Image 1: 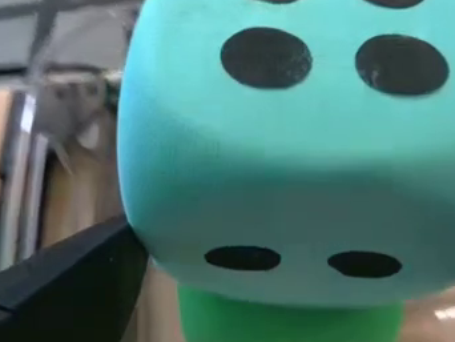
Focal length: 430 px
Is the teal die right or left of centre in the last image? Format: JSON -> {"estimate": "right"}
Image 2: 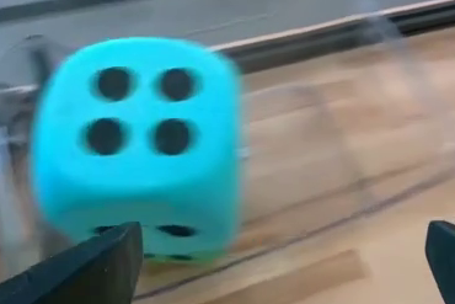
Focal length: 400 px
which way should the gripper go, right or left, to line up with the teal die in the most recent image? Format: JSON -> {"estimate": "left"}
